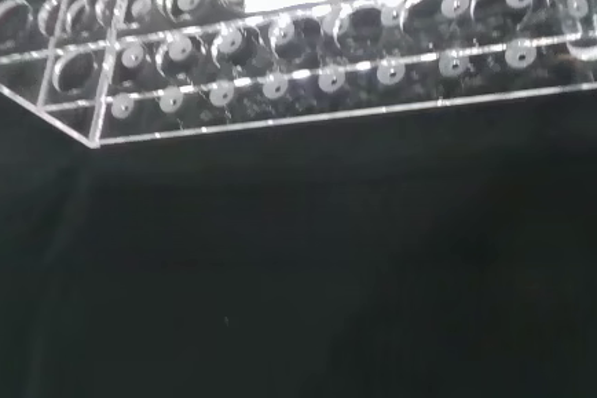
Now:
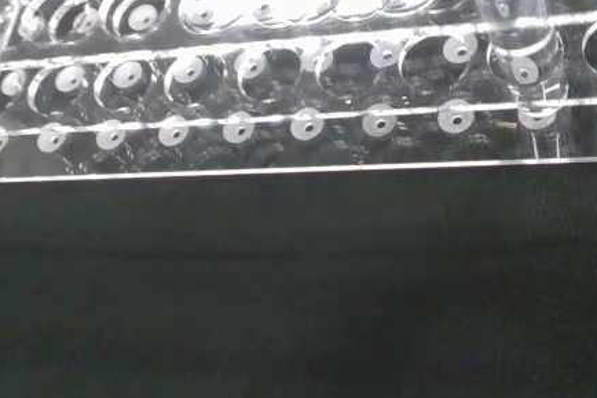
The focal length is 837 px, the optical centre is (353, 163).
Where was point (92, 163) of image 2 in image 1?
[206, 119]
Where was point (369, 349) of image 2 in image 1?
[462, 253]
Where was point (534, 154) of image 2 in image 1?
[591, 80]
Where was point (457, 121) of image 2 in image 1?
[521, 58]
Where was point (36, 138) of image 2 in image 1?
[158, 100]
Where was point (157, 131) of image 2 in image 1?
[261, 87]
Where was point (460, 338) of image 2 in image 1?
[539, 237]
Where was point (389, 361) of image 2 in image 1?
[480, 261]
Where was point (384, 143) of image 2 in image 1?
[457, 83]
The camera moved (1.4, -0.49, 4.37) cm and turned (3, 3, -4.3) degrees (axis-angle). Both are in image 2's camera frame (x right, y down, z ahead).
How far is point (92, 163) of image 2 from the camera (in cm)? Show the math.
Same point in image 1: (206, 119)
Lens distortion: small
Corrected for the turn = (206, 119) rotated by (-3, -3, 4.3) degrees = (163, 150)
Shift in x = 163 - 92 = 71 px
Pixels from centre = 163 - 353 = -190 px
Depth = (focal length * move right - pixels from centre * move ahead) / shift = (837 * 1.4 - (-190) * 4.37) / 71 = (1171.8 - (-830.3)) / 71 = 2002.1 / 71 = 28.2 cm
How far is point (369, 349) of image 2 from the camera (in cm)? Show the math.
Same point in image 1: (462, 253)
Lens distortion: small
Corrected for the turn = (462, 253) rotated by (-3, -3, 4.3) degrees = (410, 303)
Shift in y = 303 - 349 = -46 px
Pixels from centre = 303 - 163 = 140 px
Depth = (focal length * move down - pixels from centre * move ahead) / shift = (837 * (-0.49) - 140 * 4.37) / (-46) = (-410.13 - 611.8) / (-46) = -1021.93 / (-46) = 22.2 cm
